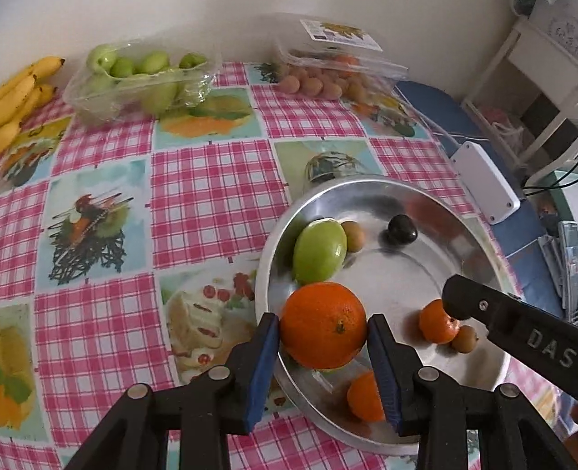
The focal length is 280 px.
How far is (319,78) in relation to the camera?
351 mm

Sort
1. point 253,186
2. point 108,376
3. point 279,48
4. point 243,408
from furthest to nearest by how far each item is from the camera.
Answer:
point 279,48 > point 253,186 > point 108,376 > point 243,408

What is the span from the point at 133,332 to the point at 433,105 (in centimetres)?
57.6

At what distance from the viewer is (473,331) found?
198 millimetres

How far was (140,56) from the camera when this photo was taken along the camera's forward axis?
0.29 m

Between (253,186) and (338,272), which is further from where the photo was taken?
(253,186)

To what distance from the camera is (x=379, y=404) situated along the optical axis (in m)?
0.15

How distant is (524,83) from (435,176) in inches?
23.25

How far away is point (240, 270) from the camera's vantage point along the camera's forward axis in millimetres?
214

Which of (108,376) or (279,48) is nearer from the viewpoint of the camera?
(108,376)

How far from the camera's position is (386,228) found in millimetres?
261

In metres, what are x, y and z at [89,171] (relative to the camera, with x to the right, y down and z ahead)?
(-0.207, -0.066, 0.228)

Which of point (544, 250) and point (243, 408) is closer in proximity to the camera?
point (243, 408)

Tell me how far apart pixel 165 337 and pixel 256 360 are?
125 millimetres

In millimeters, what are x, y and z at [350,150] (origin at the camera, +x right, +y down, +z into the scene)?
(70, -99, 308)

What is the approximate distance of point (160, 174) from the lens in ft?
0.80

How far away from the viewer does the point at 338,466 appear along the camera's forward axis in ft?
0.48

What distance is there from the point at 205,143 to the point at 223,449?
0.892 feet

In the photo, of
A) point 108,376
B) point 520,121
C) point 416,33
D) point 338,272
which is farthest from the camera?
point 520,121

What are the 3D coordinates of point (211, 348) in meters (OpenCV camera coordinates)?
(-0.057, 0.079, 0.181)

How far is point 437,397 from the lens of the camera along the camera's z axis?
0.192 ft

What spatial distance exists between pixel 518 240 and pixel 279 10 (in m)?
0.50

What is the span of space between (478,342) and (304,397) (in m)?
0.18
